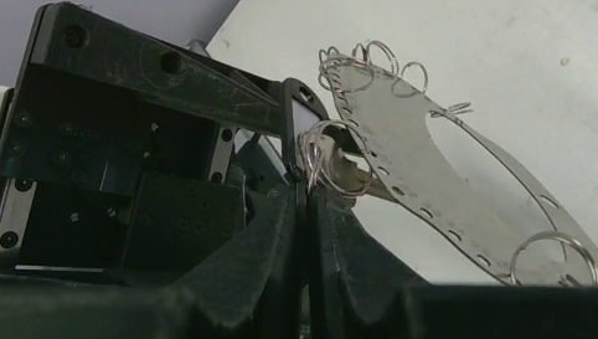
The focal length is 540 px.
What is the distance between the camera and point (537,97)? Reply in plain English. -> It's roughly 405 mm from the lens.
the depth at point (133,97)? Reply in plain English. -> The camera is 202 mm from point (133,97).
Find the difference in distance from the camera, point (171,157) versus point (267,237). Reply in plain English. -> Just about 114 mm.
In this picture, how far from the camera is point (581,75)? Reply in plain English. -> Close to 388 mm.
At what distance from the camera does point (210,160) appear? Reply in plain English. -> Approximately 227 mm.
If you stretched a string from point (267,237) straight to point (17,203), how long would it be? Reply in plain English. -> That's roughly 125 mm.
